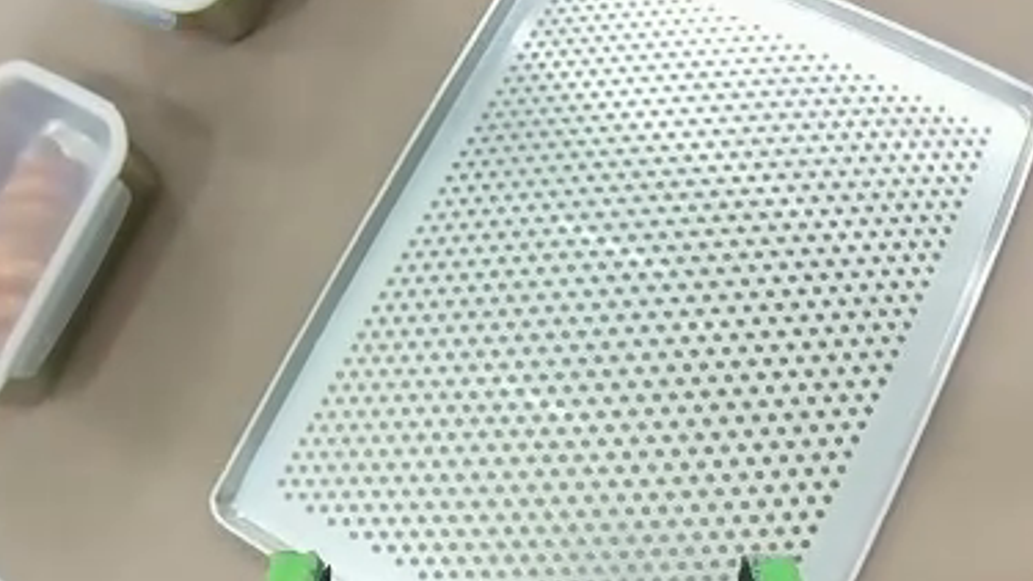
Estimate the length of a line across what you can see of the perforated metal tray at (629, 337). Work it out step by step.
True size ~ 30.8 cm
Edges: (389, 183), (902, 467)
Size in pixels = sqrt((902 - 389)**2 + (467 - 183)**2) = 586 px
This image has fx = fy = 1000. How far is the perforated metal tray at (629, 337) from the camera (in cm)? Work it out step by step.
Depth = focal length * true size / size in pixels = 1000 * 30.8 / 586 = 52.6 cm
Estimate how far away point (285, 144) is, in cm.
56.0
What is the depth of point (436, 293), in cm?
52.2
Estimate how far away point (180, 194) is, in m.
0.562
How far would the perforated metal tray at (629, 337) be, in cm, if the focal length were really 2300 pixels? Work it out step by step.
Depth = focal length * true size / size in pixels = 2300 * 30.8 / 586 = 120.9 cm
